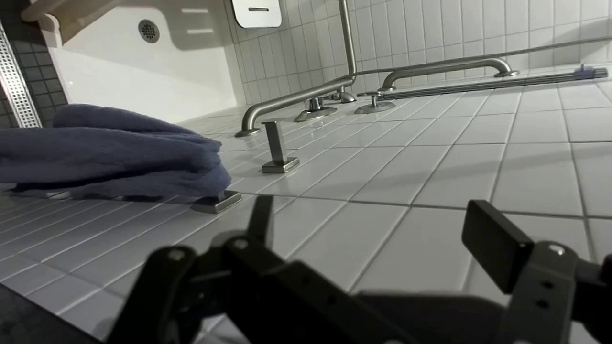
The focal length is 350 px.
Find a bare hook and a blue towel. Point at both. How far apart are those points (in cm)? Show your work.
Bare hook: pixel (277, 143), depth ≈ 55.2 cm
Blue towel: pixel (114, 148), depth ≈ 51.2 cm
Gap in the image plane ≈ 23.4 cm
Depth gap = 55.2 − 51.2 = 4.0 cm
Distance = √(gap in the image plane² + depth gap²) = √(23.4² + 4.0²) = 23.7 cm
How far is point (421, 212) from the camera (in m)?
0.34
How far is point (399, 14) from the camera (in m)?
1.39
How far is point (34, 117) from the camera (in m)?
1.31
